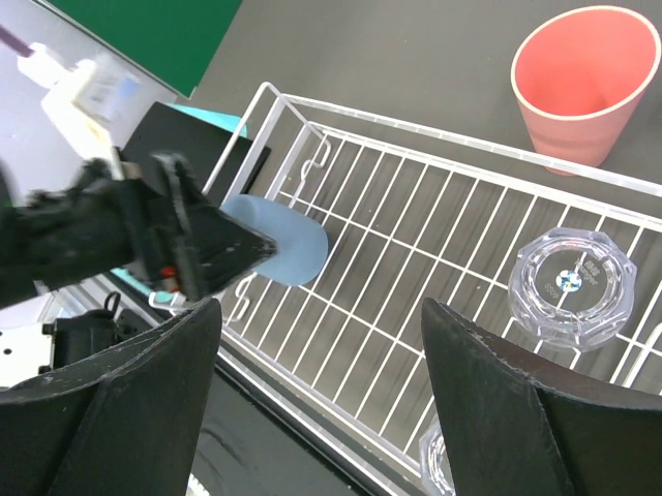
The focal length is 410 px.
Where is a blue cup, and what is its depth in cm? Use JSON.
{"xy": [302, 243], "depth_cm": 40.2}
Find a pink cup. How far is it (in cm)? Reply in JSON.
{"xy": [582, 71], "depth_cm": 32.4}
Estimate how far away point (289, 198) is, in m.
0.53
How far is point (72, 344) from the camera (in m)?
0.44
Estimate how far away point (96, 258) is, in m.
0.25
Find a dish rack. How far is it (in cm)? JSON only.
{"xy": [421, 224], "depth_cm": 43.2}
